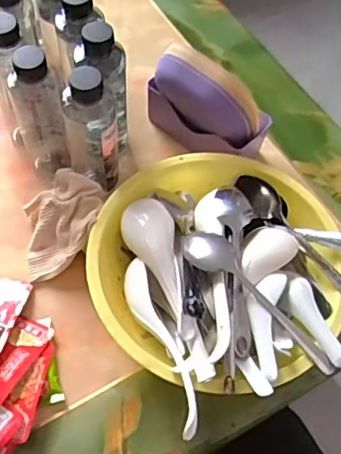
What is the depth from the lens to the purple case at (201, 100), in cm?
62.5
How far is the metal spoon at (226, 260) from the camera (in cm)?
52.3
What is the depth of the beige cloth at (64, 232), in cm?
60.2
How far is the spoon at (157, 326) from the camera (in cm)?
49.3
